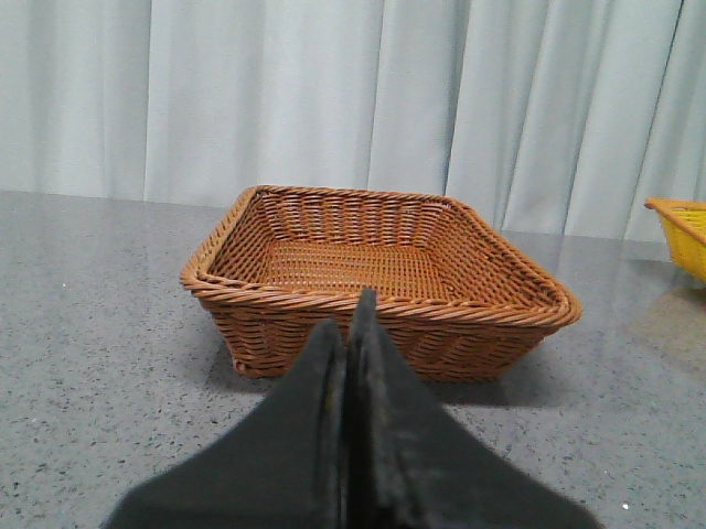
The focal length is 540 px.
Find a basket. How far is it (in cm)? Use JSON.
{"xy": [288, 261], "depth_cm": 53.7}
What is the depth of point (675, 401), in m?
0.36
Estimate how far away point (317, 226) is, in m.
0.61
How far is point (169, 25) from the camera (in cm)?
71.3
